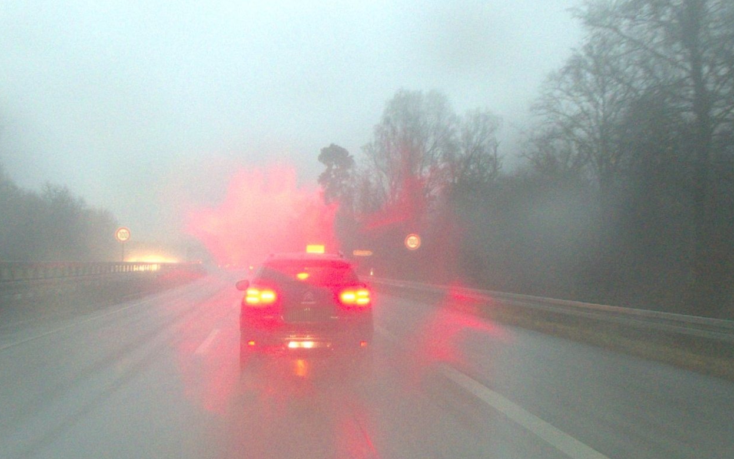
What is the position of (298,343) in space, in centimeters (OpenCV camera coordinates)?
(-83, 130, 1136)

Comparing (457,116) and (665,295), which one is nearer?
(665,295)

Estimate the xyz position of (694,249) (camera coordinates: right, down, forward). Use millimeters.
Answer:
(8052, 472, 23995)

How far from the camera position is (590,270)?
42.2 meters

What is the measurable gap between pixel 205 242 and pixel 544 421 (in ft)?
129

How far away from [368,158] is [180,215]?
9.82 metres

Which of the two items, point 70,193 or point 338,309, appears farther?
point 70,193

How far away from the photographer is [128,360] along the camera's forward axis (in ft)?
152

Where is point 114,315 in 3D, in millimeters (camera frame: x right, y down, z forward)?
(-12509, 4024, 46377)

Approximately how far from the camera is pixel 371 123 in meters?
48.1

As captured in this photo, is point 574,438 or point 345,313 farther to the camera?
point 345,313

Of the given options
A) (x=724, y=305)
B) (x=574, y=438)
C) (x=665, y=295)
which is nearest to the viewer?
(x=574, y=438)

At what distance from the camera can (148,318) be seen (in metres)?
46.7

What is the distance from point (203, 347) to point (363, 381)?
6.50 ft

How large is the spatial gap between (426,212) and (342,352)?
1457 inches

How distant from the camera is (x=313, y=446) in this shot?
37.0ft

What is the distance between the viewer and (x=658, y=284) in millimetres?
27975

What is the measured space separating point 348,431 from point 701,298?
1497cm

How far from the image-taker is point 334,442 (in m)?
11.3

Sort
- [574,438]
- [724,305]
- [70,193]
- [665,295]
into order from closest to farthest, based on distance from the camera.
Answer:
[574,438], [724,305], [665,295], [70,193]

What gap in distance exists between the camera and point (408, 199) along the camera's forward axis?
4835 centimetres

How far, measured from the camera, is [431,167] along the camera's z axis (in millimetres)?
48172

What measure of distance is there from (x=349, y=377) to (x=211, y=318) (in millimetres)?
1814
